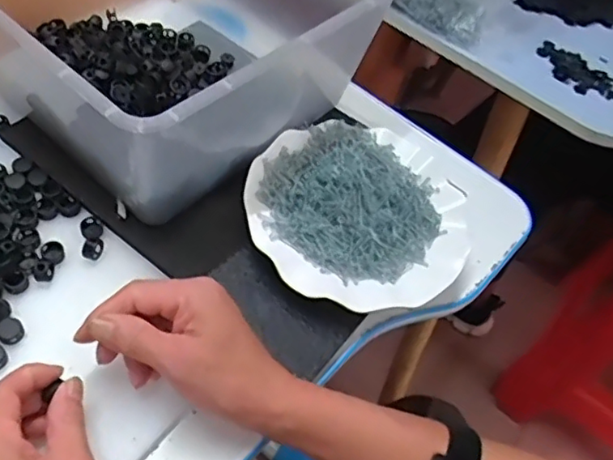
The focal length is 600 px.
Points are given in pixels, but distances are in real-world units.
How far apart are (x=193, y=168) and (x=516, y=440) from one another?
0.99 metres

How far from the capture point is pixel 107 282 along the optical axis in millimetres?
450

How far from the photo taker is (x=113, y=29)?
581 millimetres

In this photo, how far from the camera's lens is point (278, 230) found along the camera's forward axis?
0.47 metres

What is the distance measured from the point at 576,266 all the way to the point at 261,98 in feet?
3.41

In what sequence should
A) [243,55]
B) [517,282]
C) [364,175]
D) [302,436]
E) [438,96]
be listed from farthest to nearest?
[438,96] → [517,282] → [243,55] → [364,175] → [302,436]

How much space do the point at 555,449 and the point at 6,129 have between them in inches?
43.80

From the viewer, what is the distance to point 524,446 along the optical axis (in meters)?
1.18

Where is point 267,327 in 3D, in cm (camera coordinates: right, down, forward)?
(-2.9, 7.2, 44.1)

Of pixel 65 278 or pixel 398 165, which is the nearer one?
pixel 65 278

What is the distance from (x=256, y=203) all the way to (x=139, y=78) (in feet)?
0.56

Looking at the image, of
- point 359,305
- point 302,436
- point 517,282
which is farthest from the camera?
point 517,282

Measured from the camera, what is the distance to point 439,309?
19.70 inches

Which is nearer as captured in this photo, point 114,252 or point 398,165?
point 114,252

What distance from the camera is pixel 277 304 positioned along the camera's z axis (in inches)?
17.67

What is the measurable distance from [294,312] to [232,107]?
17.2 cm

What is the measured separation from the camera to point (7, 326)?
1.331 feet

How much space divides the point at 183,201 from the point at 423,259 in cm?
19.8

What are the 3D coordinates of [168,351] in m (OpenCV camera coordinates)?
(-0.083, 0.073, 0.354)

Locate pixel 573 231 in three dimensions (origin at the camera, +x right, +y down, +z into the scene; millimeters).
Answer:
(547, 3, 1251)

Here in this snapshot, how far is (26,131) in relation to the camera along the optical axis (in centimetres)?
51.7

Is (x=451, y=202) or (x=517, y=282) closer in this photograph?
(x=451, y=202)

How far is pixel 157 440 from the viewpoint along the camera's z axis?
1.276 ft
